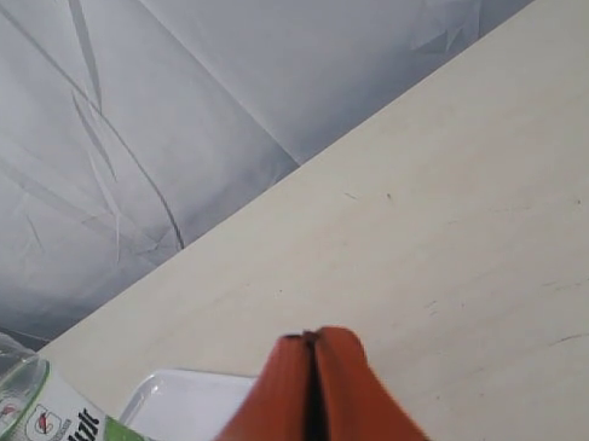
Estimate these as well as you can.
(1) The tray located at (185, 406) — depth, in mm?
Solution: approx. 519 mm
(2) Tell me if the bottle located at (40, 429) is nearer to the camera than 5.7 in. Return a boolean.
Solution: false
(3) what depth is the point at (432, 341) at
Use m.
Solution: approx. 0.384 m
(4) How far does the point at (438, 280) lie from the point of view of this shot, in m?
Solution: approx. 0.418 m
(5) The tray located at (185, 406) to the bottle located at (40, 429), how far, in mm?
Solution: approx. 187 mm
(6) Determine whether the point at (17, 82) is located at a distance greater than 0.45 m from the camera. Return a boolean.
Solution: true
